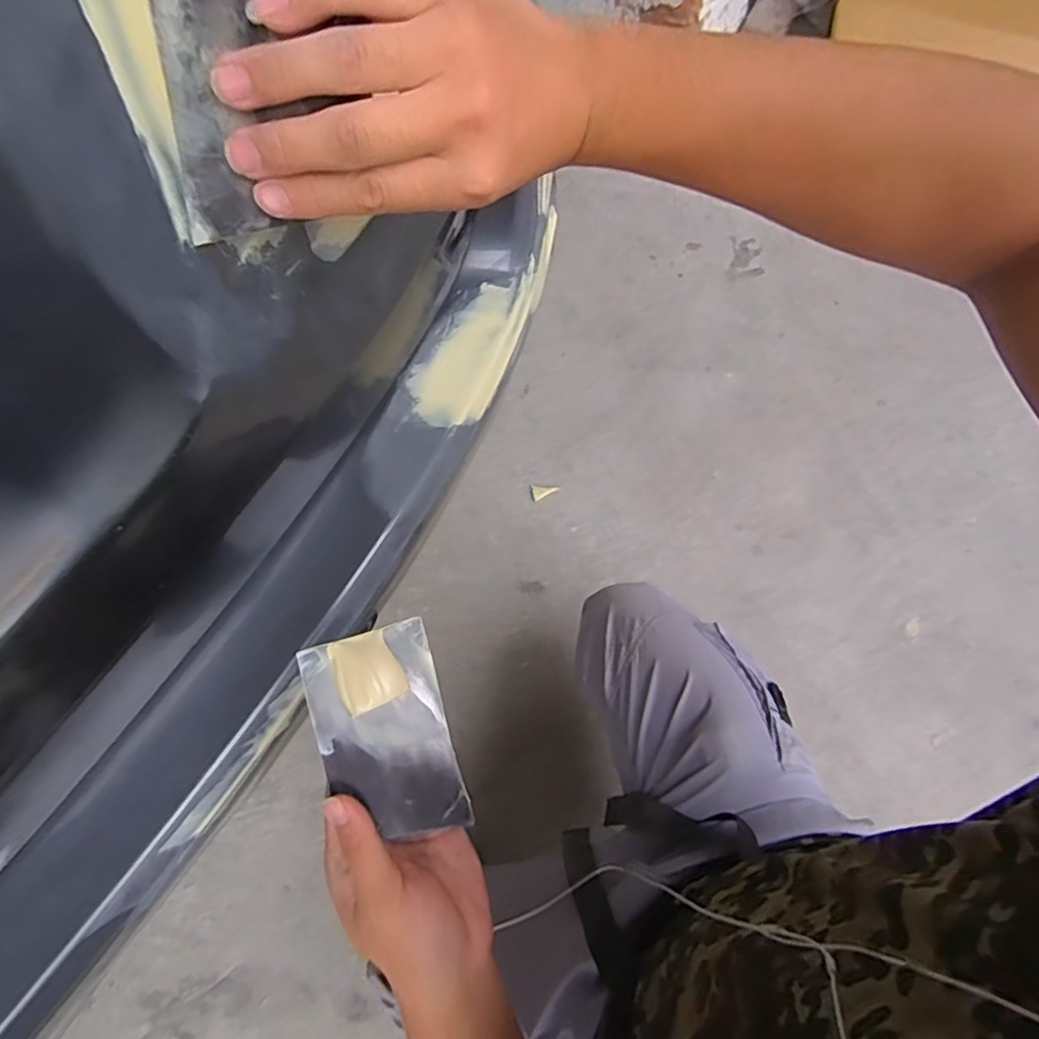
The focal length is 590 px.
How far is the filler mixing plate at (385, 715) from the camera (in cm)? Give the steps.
Edges: (356, 635), (410, 841)
Physical size ≈ 12.5 cm
Apparent size = √((410 − 356)² + (841 − 635)²) = 213 px
Depth = focal length × physical size / apparent size = 590 × 12.5 / 213 = 34.6 cm
